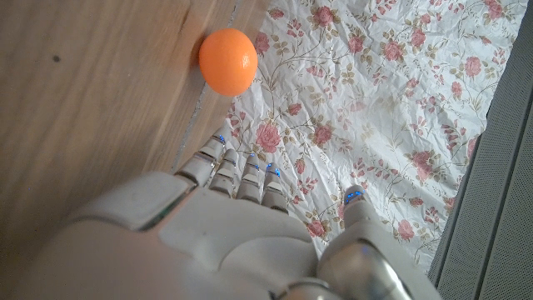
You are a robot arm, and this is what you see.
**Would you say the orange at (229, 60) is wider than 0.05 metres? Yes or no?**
yes

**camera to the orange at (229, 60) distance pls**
218 millimetres

